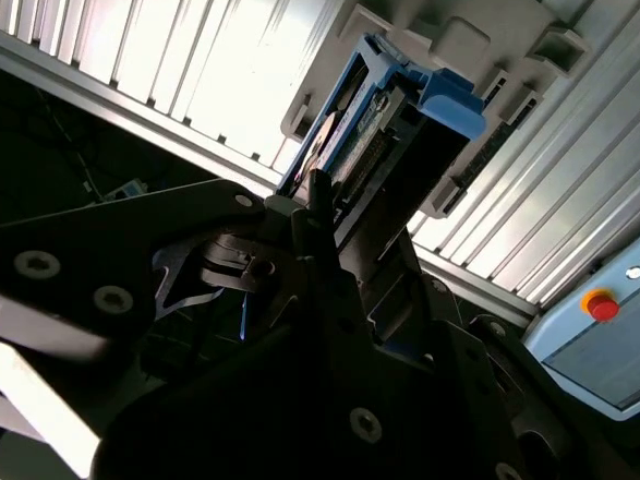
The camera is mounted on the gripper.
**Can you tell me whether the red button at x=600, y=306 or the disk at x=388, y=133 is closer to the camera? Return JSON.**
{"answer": "disk"}

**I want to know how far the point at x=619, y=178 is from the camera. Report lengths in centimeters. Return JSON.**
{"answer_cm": 46.6}

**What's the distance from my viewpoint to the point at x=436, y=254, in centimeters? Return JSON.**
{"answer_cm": 52.2}

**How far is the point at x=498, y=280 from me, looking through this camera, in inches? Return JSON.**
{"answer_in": 21.2}

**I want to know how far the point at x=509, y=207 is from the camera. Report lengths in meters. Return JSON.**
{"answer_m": 0.488}

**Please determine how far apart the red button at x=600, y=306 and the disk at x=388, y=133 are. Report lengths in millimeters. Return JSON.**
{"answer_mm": 475}

